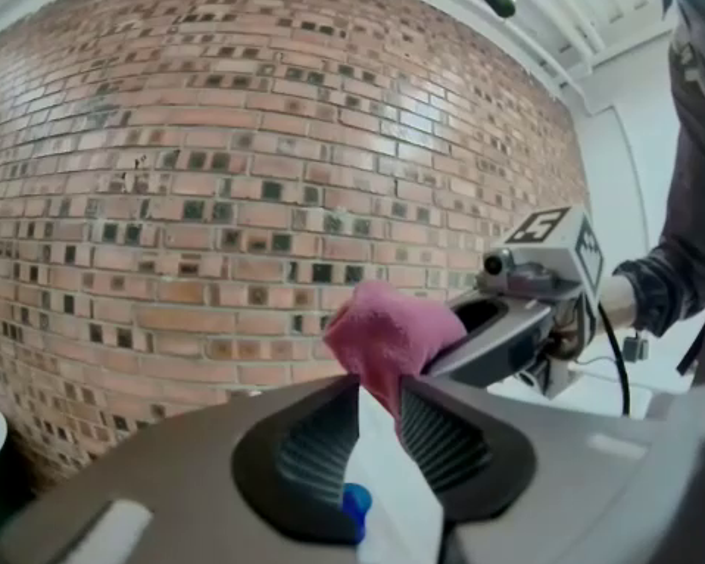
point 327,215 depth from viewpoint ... 52 centimetres
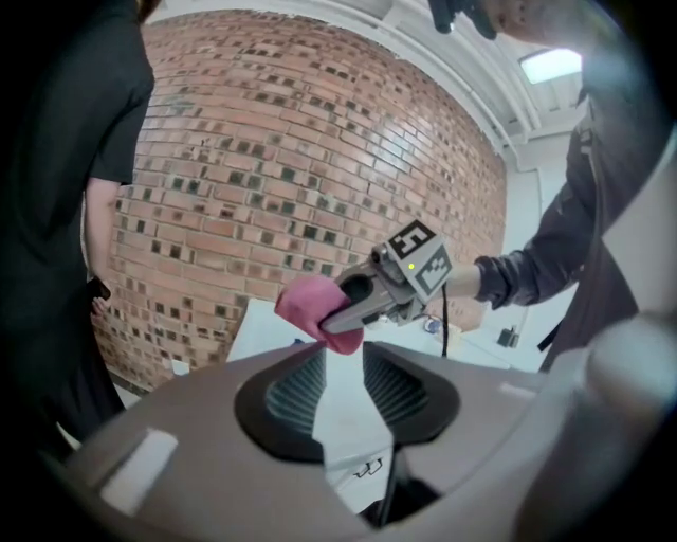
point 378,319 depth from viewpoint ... 20 centimetres
